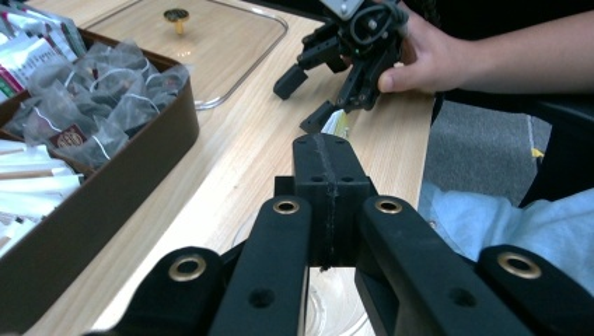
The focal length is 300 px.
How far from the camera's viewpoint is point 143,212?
0.250 m

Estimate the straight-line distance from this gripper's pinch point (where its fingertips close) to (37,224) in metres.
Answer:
0.173

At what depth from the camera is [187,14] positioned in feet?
1.316

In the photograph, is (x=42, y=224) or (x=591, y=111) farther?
(x=591, y=111)

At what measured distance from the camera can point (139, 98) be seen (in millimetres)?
236

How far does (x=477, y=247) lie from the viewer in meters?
0.304

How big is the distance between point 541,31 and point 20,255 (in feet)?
1.614

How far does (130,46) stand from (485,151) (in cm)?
140.3

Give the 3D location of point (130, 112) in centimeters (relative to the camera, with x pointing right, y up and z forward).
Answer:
(-12.6, 4.2, 23.2)

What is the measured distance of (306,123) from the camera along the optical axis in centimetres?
30.5

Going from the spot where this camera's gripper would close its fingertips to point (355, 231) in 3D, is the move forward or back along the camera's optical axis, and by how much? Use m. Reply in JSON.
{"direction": "back", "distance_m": 0.025}

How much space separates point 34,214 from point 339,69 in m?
0.315

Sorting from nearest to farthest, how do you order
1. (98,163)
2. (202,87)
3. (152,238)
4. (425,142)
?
(98,163)
(152,238)
(425,142)
(202,87)

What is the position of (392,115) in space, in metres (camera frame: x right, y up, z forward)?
(0.116, 0.062, 0.360)

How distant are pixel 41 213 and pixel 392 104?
352 mm

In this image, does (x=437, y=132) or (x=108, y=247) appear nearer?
(x=108, y=247)

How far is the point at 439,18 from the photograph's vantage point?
33.4 cm

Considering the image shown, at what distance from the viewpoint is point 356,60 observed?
0.298 m

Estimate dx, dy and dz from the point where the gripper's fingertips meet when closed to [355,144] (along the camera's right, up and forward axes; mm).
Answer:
(53, 31, 210)

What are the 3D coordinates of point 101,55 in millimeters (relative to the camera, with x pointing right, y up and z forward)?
(-179, 103, 277)

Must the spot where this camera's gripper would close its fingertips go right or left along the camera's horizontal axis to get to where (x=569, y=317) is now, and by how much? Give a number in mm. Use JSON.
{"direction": "right", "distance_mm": 34}

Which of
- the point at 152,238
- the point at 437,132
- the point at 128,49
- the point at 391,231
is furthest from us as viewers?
the point at 437,132

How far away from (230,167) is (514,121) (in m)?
1.621

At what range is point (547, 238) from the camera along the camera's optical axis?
0.863 feet

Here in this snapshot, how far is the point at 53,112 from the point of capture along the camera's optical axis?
0.219m

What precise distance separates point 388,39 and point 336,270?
210 millimetres

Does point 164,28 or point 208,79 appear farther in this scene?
point 164,28
